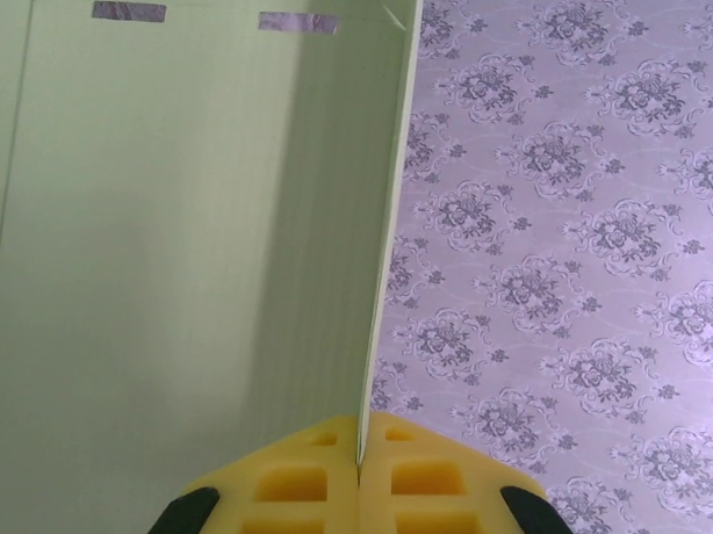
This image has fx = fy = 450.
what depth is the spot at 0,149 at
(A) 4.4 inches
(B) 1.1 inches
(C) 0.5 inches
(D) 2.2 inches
A
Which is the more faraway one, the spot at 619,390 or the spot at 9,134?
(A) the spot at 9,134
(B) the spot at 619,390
B
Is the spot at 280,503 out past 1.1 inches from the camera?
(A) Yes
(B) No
A
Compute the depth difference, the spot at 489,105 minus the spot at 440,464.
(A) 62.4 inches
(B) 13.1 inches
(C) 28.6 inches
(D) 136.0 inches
B
